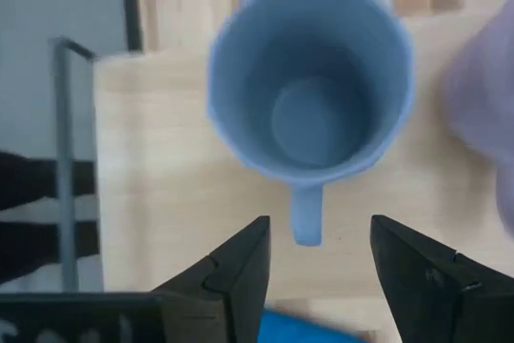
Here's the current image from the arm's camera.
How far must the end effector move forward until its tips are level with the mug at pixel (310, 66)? roughly 4.7 in
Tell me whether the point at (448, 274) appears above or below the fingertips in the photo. below
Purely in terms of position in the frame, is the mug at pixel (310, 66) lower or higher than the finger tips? higher
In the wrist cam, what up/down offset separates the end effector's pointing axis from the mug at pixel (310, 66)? up by 2.0 in
